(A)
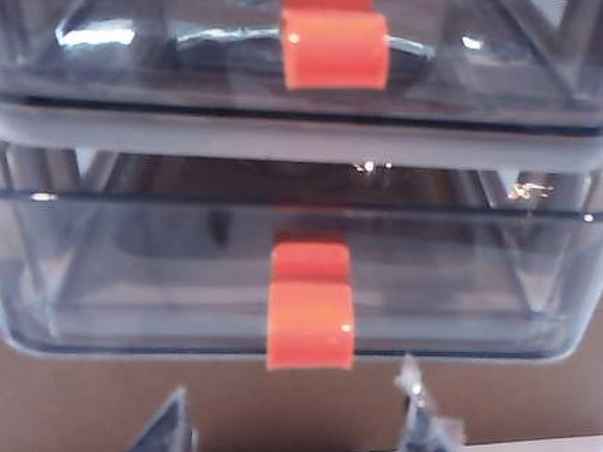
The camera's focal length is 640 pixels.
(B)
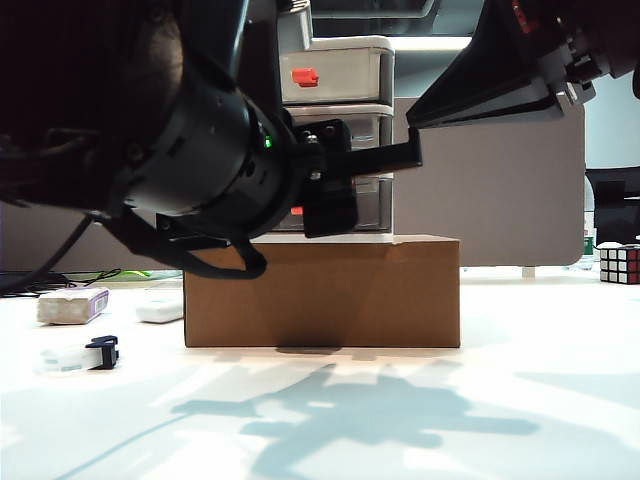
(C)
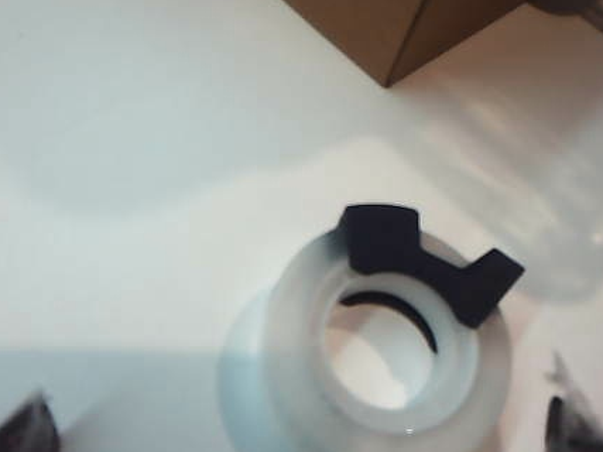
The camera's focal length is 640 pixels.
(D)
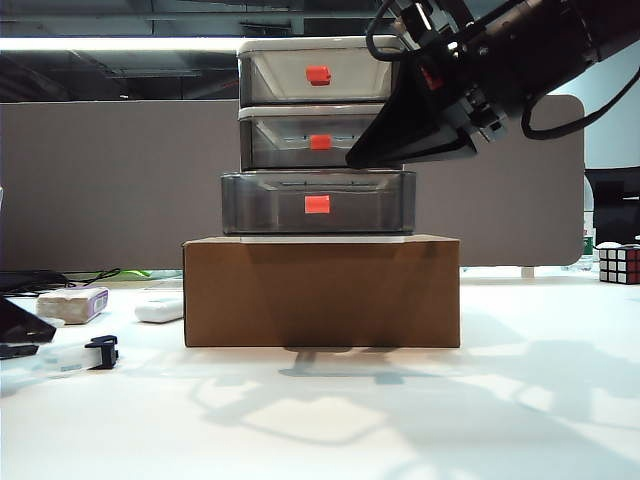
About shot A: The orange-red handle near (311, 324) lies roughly 2.9 cm from the fingertips.
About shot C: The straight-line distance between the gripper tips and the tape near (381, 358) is 4.2 cm.
